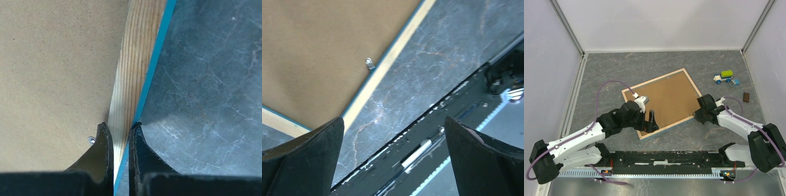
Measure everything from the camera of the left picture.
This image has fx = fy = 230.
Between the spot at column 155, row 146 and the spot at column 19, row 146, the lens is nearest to the spot at column 155, row 146.
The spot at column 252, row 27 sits 9.9 cm from the camera.
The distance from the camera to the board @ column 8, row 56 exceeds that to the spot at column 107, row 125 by 2.5 cm.
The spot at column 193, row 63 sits 11.8 cm from the camera.
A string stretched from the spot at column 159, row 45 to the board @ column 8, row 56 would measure 12.0 cm.
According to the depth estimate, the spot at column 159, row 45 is 11.6 cm from the camera.
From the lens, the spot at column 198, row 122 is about 13.6 cm away.
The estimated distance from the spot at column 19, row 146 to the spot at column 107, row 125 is 14.3 cm.
